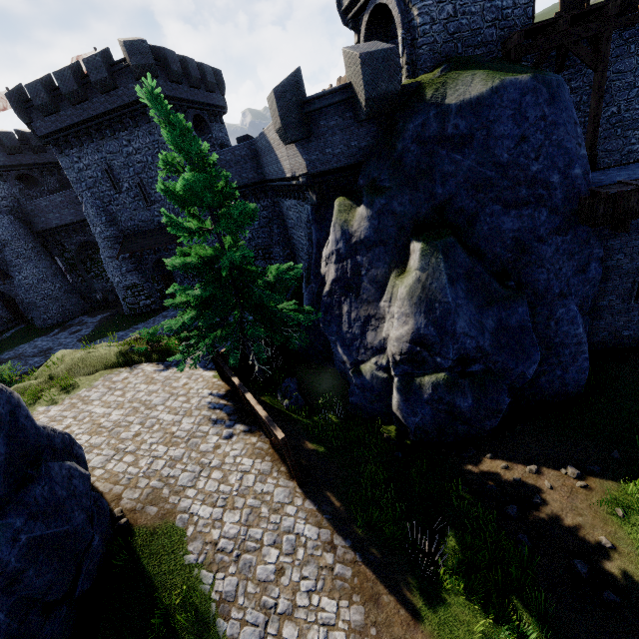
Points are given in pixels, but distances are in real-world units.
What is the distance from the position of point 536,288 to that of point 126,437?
555 inches

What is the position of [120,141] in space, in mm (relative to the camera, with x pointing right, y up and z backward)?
(-14144, 12655, -22688)

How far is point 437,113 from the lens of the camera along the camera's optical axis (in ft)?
34.8

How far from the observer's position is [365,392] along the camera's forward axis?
1192 cm

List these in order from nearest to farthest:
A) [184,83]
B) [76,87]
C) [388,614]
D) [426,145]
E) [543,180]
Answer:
[388,614] → [543,180] → [426,145] → [76,87] → [184,83]

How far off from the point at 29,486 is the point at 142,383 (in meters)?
7.98

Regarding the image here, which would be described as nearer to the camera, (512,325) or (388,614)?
(388,614)

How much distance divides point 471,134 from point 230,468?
1281 centimetres

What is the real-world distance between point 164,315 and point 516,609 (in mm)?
26929

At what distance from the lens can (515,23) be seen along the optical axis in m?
12.1

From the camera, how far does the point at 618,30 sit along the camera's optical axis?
42.0 ft

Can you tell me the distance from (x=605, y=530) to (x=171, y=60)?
31.1 metres

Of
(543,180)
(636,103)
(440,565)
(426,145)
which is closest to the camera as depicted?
(440,565)

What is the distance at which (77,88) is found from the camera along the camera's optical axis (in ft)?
67.6

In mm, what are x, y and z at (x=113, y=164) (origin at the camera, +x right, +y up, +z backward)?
(-15235, 11473, -23609)

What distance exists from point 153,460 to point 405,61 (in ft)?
53.6

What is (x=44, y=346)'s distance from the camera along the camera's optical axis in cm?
2625

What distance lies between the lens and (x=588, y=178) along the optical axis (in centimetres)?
1032

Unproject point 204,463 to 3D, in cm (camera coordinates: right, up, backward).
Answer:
(-344, -430, -953)

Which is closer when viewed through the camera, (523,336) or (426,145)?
(523,336)

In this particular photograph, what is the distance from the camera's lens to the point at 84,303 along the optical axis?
34375 mm

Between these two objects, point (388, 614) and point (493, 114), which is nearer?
point (388, 614)

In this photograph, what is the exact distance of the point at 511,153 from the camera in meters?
9.92
